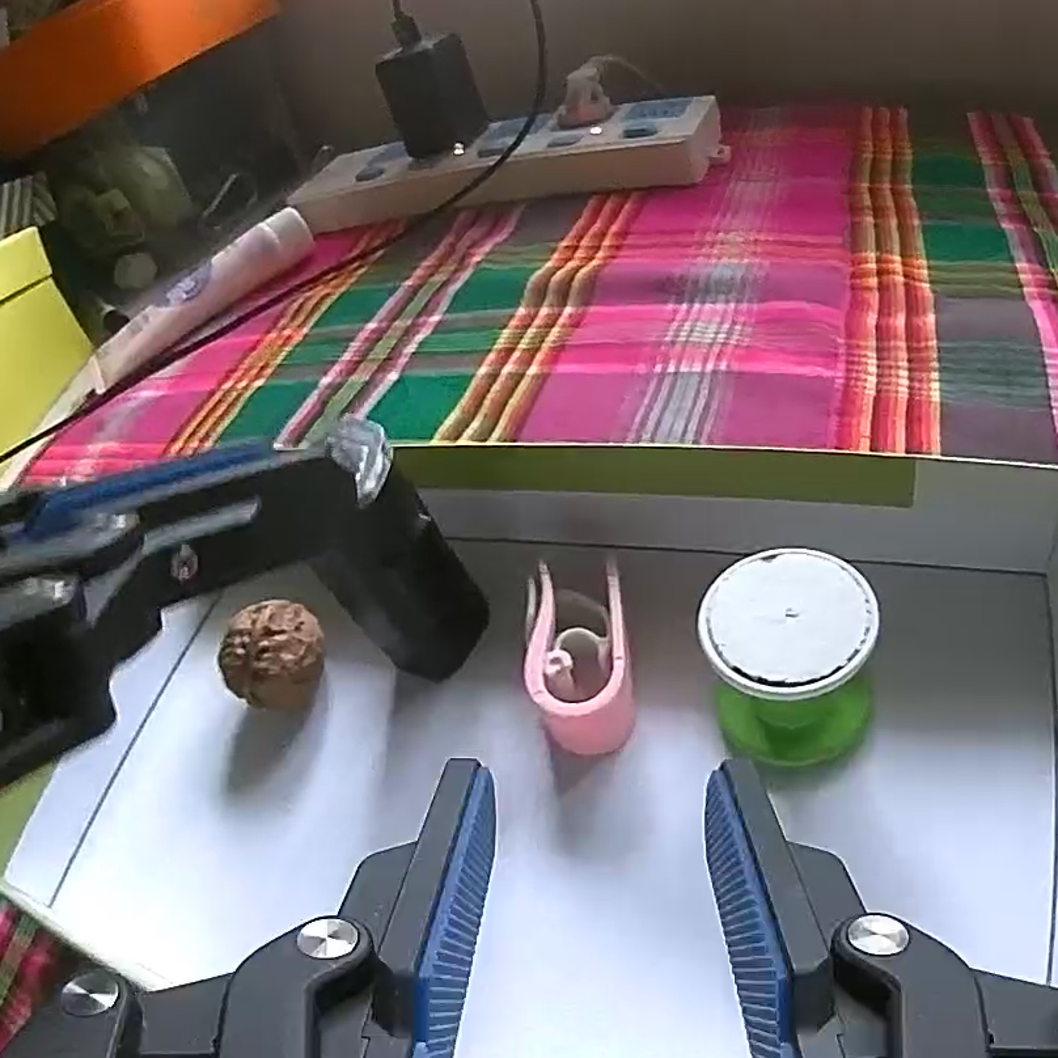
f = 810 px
### Cropping steadily from the right border, which object starts losing pixels first: the white lid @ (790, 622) or the pink clip?
[A] the white lid
[B] the pink clip
[A]

### If the camera's view of one object were obstructed by the other after lining them up, which would be getting obstructed, the white lid or the power strip?
[A] the white lid
[B] the power strip
[B]

### In image pixels, stepping by dx = x of the white lid minus x of the pink clip moves you which way, left or right?
[A] left
[B] right
[B]

### If a cord tied at the lens exactly reached the white lid, would it be too short for the power strip?
[A] yes
[B] no
[A]

